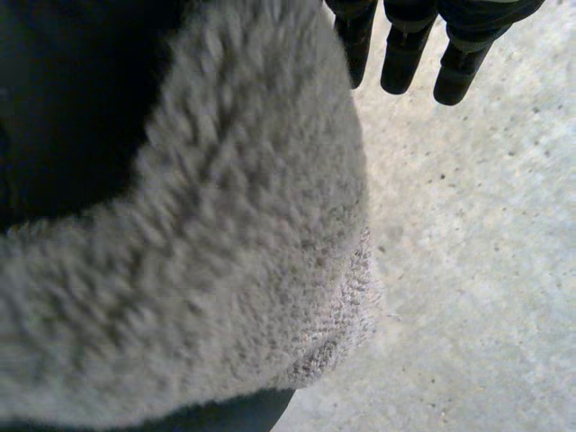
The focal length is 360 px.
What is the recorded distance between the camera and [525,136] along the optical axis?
52.9 centimetres

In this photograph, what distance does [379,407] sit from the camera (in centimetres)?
56.0

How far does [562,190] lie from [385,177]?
10.53 inches

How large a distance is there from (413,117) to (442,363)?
1.260 ft

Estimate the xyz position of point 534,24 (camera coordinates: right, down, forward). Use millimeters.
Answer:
(369, -279, 521)

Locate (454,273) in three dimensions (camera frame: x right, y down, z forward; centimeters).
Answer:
(26.2, 9.3, 54.4)

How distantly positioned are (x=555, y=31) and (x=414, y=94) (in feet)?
0.73

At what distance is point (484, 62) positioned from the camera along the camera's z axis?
52.5cm

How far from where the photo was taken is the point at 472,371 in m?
0.55

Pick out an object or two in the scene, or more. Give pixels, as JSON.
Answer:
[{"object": "grey fleecy towel", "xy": [226, 253]}]

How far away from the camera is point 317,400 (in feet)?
1.84

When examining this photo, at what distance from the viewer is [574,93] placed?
1.719 feet

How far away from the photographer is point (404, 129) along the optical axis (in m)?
0.54

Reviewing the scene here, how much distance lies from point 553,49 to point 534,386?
51.6 cm

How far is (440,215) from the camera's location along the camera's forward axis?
0.54 m
